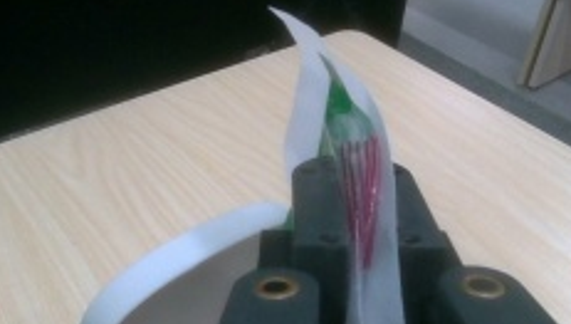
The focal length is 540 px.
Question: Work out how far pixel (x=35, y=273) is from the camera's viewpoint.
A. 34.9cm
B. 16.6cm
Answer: A. 34.9cm

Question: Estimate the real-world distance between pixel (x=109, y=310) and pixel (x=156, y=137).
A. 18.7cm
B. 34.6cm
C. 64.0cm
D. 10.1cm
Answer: B. 34.6cm

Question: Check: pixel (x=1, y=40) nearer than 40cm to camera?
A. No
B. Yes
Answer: A. No

